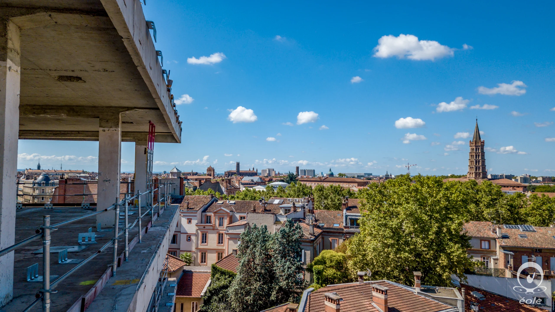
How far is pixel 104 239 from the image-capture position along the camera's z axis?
19.4ft

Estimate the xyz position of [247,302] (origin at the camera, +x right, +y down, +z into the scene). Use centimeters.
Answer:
(-179, 870, 1753)

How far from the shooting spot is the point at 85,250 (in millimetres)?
4918

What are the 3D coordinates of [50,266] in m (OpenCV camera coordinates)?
(-3.12, 1.52, 4.06)

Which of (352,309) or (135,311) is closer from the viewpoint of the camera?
(135,311)

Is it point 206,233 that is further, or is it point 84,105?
point 206,233

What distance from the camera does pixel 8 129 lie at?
2869 millimetres

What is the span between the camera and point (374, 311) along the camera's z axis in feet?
37.7

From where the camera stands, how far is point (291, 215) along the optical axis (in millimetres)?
28656

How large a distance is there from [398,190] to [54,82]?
61.2 ft

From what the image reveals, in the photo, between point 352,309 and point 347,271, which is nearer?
point 352,309

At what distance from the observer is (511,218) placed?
106 feet

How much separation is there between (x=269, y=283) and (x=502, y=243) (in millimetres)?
19664

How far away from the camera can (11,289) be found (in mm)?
2955

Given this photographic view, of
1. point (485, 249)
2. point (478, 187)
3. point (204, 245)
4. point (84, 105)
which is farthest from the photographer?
point (478, 187)

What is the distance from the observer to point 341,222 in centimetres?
2847

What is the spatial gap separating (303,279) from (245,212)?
1173cm

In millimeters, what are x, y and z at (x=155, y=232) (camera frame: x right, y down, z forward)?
(-2687, 1685, 6535)

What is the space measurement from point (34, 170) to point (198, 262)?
43.0 m

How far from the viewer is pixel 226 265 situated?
72.5 ft

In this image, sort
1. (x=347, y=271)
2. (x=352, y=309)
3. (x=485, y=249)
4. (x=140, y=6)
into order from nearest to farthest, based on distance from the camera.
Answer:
1. (x=140, y=6)
2. (x=352, y=309)
3. (x=347, y=271)
4. (x=485, y=249)

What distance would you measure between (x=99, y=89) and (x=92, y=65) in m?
1.42

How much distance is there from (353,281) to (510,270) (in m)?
14.1
